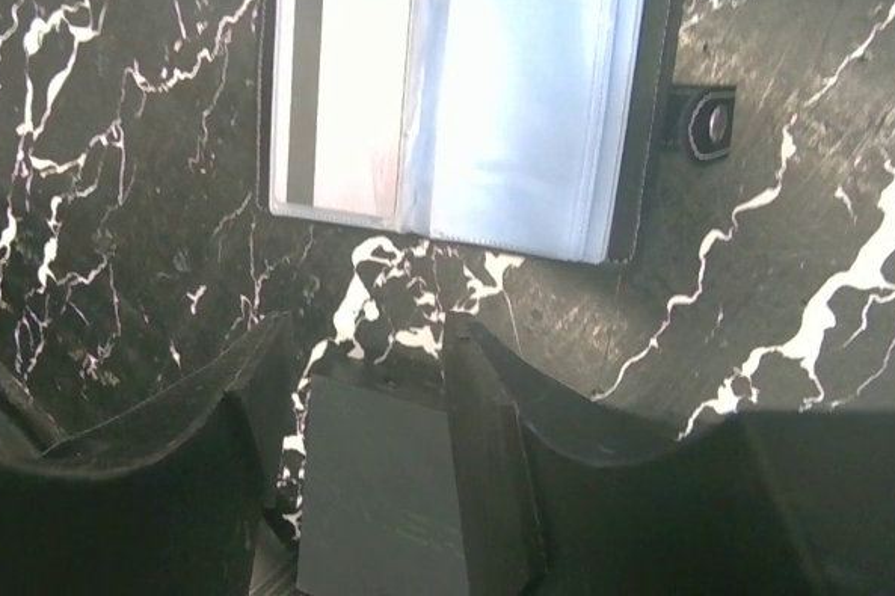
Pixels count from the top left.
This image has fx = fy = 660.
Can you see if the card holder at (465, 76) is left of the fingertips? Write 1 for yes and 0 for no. 0
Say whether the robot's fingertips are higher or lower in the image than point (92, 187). lower
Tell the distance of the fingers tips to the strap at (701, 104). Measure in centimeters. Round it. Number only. 13
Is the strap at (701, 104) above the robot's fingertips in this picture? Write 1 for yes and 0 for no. 1
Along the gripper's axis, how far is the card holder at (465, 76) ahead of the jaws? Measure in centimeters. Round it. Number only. 11
